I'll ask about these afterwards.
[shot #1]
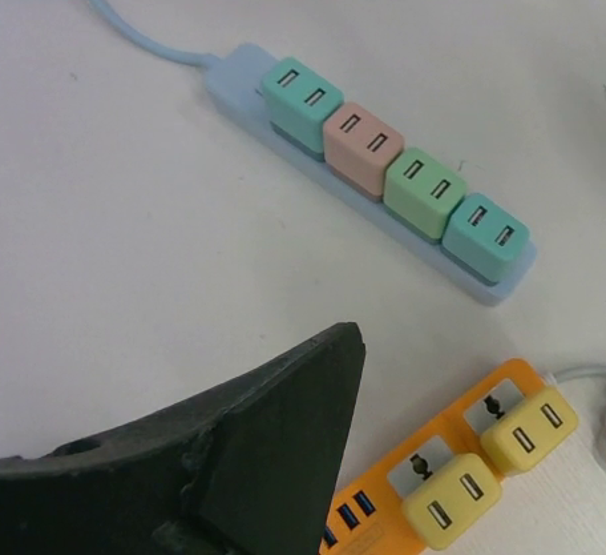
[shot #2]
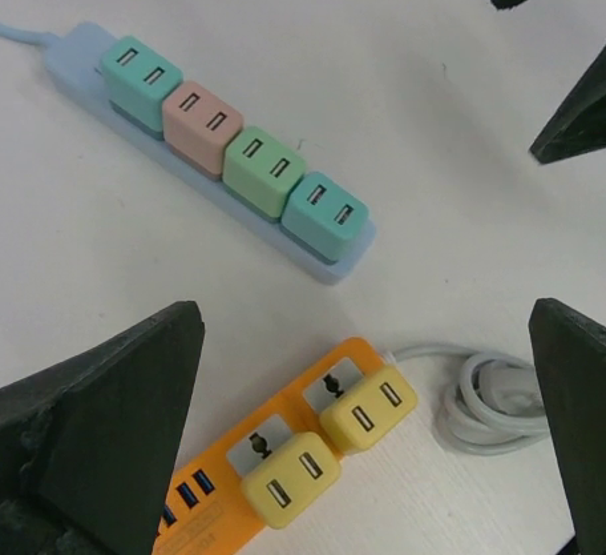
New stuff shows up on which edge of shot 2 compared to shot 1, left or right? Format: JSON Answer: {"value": "right"}
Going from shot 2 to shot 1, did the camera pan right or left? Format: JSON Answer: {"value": "left"}
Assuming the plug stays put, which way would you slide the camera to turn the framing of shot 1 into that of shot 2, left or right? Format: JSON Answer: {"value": "right"}
